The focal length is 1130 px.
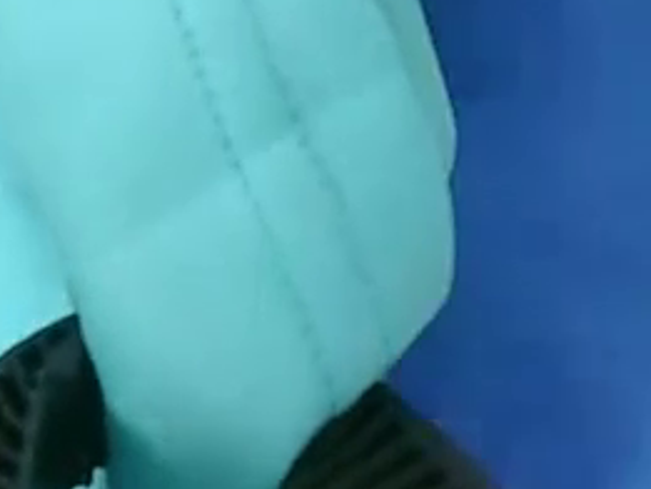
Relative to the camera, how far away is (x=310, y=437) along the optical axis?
4.44 inches

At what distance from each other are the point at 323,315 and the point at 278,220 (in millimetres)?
10

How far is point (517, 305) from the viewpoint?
8.76 inches

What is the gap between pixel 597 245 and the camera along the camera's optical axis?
0.225 metres

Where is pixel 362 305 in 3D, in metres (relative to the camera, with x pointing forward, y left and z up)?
(0.114, -0.004, -0.006)

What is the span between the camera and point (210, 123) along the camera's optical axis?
109 millimetres

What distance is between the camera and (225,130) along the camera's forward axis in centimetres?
10.9

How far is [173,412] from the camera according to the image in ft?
0.375

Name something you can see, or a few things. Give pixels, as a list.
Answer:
- folded teal shirt (170, 31)

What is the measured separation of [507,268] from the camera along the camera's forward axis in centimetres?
22.2

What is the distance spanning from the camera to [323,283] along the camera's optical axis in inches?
4.40

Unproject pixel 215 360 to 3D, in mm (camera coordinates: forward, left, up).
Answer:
(112, 11, -11)
